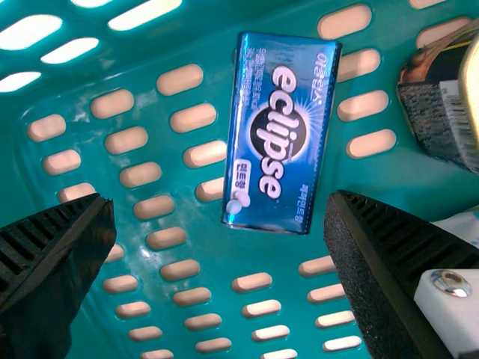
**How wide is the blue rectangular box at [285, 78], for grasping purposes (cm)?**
3.7cm

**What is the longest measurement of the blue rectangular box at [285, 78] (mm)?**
77mm

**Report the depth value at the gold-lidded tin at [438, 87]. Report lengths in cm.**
9.5cm

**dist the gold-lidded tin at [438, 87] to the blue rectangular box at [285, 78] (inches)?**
2.0in

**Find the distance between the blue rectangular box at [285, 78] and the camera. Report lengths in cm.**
11.0cm

